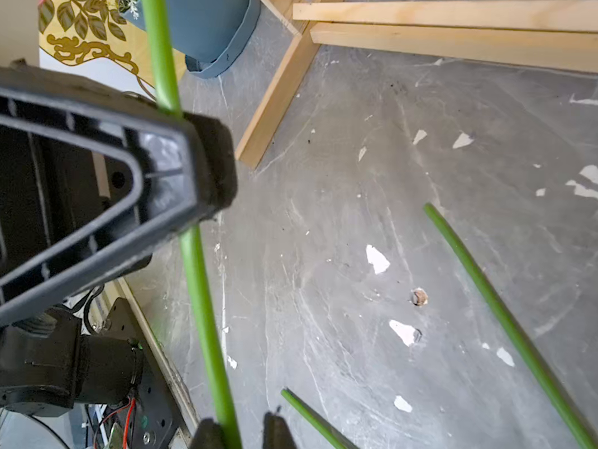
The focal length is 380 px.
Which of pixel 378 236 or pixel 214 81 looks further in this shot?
pixel 214 81

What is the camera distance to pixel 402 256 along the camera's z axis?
0.850ft

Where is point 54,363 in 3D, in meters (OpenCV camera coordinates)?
(-0.217, 0.116, 0.304)

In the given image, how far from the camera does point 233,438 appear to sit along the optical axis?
8.6 cm

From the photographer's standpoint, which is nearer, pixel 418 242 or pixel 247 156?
pixel 418 242

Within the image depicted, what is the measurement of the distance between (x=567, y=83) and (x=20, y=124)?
0.874 ft

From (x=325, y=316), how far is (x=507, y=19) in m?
0.194

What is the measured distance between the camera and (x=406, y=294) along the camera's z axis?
250 mm

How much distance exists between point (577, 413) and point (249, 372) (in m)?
0.199

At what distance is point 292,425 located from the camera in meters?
0.267

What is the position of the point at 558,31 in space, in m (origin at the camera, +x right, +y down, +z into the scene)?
(0.123, -0.088, 0.208)

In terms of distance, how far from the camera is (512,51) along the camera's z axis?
0.787ft

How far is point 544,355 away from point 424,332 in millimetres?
55

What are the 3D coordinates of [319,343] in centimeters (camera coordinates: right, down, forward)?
(1.2, 7.8, 27.4)

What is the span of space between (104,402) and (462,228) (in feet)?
1.162

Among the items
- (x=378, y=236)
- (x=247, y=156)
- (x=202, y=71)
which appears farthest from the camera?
(x=202, y=71)

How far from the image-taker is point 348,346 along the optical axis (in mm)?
261

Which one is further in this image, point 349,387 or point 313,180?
point 313,180

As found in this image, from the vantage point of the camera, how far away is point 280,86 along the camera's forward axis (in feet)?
1.183

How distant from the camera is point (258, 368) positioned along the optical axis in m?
0.299

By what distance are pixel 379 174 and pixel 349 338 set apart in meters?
0.110

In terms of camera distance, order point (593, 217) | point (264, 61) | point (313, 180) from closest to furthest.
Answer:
point (593, 217) → point (313, 180) → point (264, 61)

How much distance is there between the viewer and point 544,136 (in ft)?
0.767
